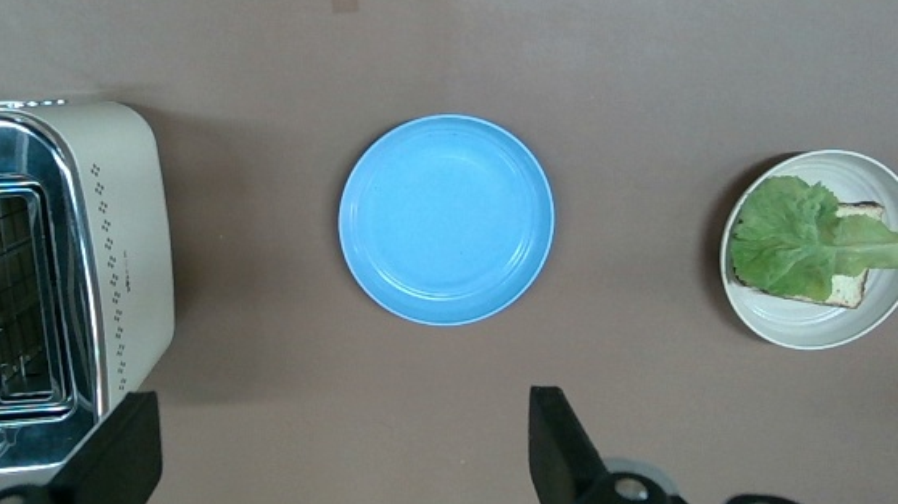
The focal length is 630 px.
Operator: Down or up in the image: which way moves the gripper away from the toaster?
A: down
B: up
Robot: A: down
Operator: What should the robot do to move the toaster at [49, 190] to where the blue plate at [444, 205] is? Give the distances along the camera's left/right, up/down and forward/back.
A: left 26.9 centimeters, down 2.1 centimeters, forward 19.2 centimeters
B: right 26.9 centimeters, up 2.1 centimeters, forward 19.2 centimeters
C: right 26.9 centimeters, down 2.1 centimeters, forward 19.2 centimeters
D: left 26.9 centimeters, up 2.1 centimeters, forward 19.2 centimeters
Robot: C: right 26.9 centimeters, down 2.1 centimeters, forward 19.2 centimeters
